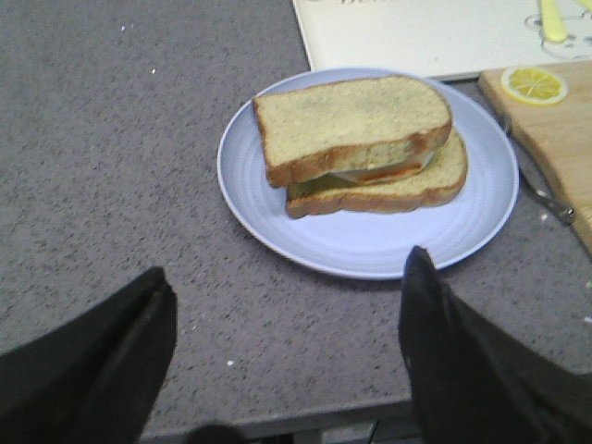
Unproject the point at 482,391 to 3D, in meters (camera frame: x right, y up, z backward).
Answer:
(0.032, -0.032, -0.078)

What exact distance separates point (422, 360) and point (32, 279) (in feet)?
1.010

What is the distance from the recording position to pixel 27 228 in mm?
351

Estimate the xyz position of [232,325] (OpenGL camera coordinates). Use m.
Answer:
(-0.042, -0.080, -0.296)

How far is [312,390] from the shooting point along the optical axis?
26.8cm

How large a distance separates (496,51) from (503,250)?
0.826 ft

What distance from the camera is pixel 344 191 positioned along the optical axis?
0.335m

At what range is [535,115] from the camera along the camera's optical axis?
39.1cm

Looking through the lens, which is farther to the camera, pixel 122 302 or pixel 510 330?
pixel 510 330

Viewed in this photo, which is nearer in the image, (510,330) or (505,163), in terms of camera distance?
(510,330)

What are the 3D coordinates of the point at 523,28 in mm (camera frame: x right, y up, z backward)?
(250, 191, -505)

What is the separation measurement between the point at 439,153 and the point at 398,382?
17.6 centimetres

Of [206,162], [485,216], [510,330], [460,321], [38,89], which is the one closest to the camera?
[460,321]

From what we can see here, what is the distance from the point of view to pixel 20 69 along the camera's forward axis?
48.9 centimetres

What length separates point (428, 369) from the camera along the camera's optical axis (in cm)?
9.7

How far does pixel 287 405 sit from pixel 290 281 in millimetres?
81

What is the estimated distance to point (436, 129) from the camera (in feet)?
1.018

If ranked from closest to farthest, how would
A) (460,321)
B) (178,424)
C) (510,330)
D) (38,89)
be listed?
(460,321) → (178,424) → (510,330) → (38,89)

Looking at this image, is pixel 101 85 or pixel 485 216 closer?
pixel 485 216

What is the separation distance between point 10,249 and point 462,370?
1.154 feet

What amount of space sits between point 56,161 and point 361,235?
270 millimetres

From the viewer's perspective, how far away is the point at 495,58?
0.469 meters

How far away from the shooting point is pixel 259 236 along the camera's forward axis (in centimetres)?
30.1
